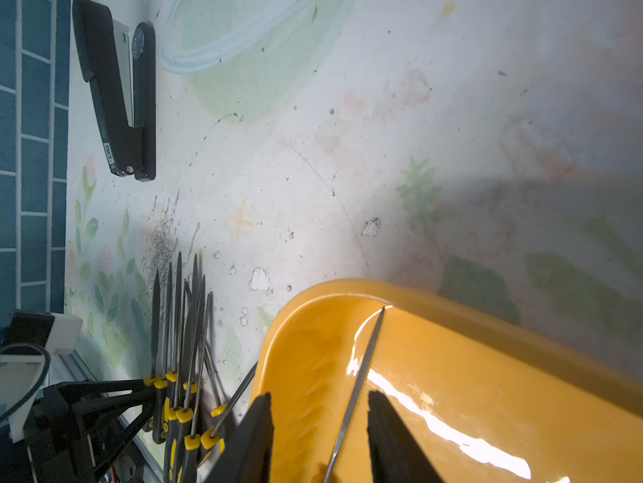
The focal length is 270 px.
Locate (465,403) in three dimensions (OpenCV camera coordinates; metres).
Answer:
(0.069, 0.073, 0.131)

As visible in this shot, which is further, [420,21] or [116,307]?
[116,307]

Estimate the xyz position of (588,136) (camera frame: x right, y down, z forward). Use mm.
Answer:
(106, -39, 113)

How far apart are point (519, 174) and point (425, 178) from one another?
39 mm

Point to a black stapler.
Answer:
(119,92)

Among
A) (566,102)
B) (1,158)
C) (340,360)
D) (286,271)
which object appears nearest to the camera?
(566,102)

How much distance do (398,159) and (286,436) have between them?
152 millimetres

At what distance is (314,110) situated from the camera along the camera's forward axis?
0.181 meters

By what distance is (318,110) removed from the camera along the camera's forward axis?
0.179 metres

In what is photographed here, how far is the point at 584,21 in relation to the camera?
0.114 metres

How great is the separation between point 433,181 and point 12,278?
27.09 inches

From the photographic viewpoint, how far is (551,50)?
11.9cm

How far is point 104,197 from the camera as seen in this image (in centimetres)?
36.1

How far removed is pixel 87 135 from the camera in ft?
1.276

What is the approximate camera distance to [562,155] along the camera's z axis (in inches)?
4.62

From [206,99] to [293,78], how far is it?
0.321ft

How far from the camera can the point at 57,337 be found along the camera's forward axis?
22.0 cm

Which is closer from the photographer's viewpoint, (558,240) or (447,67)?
(558,240)
